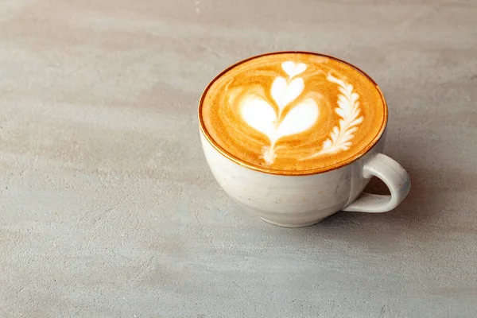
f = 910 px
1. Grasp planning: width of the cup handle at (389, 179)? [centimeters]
~3 cm.
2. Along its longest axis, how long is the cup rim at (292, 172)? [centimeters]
~10 cm.
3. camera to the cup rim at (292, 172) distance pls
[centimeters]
~50 cm.
